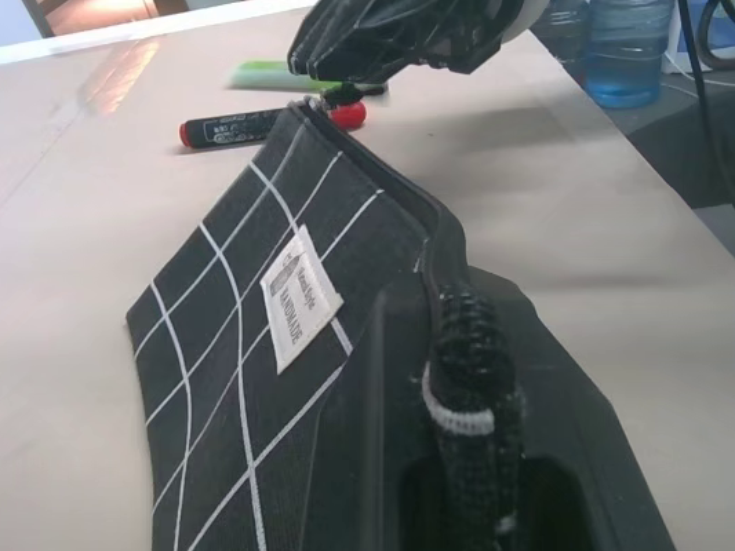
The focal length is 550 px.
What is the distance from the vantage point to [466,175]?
28.9 cm

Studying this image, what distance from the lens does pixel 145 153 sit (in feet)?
1.304

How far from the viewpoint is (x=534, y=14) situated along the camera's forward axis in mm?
226

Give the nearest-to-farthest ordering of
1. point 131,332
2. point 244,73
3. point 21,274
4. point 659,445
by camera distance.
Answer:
point 659,445
point 131,332
point 21,274
point 244,73

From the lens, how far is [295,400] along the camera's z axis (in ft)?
0.462

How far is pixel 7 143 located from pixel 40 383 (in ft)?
1.046

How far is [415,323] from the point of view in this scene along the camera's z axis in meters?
0.073

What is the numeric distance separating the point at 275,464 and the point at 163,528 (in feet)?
0.214

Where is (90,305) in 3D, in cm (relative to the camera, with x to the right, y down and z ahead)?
(-13.8, 1.5, 27.6)

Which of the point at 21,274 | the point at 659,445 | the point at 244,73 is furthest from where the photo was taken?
the point at 244,73

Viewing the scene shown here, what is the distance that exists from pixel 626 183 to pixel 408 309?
0.728 ft

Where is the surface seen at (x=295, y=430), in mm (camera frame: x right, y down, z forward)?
(-18, 38, 135)

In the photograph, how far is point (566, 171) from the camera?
0.898 feet

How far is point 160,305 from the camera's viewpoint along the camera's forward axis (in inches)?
9.46

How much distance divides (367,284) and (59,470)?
15.2 centimetres

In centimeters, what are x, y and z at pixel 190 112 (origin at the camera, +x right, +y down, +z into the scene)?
(-14.2, -13.3, 43.9)

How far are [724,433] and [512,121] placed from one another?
21.9 cm

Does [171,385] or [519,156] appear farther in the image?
[519,156]

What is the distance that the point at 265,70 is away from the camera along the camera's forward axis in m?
0.440

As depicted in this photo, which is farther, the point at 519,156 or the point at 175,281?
the point at 519,156

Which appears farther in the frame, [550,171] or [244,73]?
[244,73]

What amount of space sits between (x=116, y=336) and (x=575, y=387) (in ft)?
0.777

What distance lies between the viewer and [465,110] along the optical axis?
1.136ft
